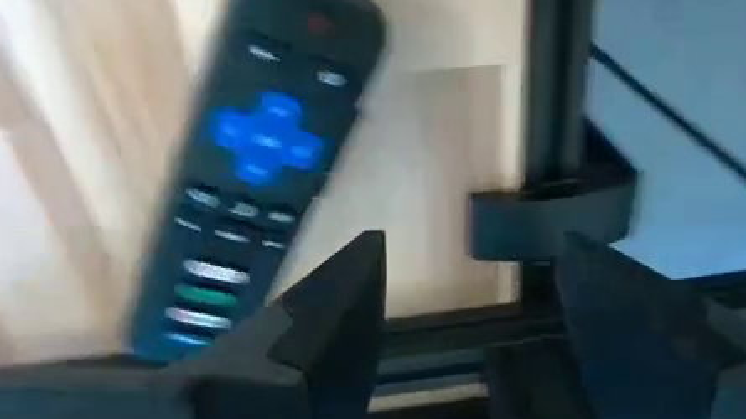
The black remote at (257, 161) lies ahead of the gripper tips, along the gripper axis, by 3 cm.
